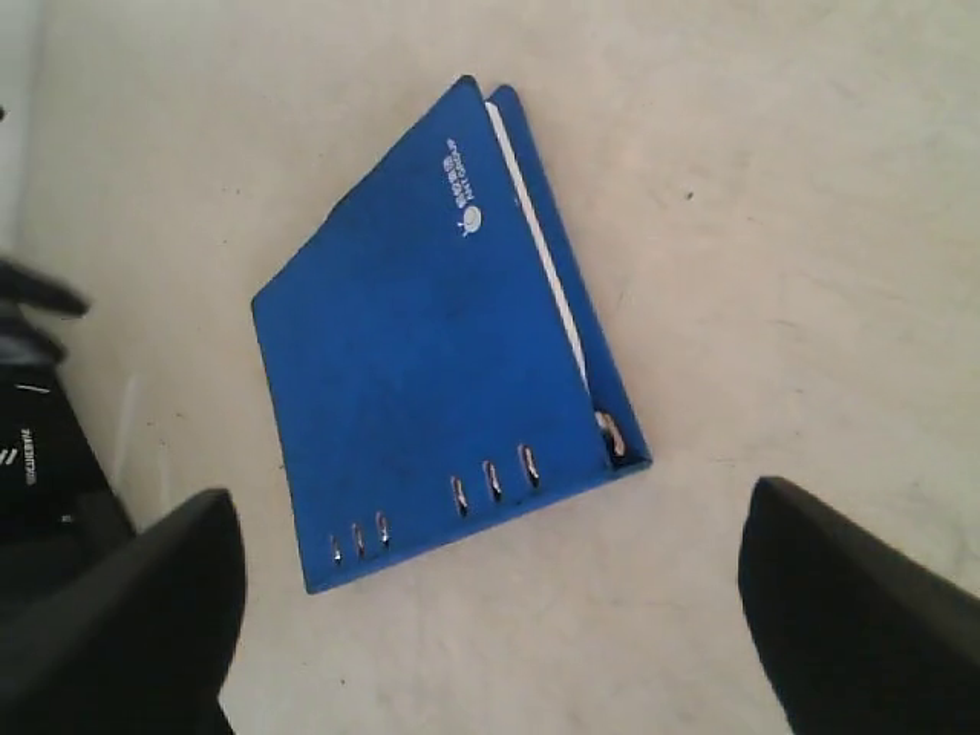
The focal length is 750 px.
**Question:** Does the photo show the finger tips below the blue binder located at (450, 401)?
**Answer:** Yes.

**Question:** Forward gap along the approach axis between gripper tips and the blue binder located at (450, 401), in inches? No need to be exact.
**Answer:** Still 6 in.

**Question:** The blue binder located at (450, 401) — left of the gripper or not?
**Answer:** yes

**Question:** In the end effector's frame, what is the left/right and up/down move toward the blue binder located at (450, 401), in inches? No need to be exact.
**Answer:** Move the gripper 1 in to the left and 2 in down.

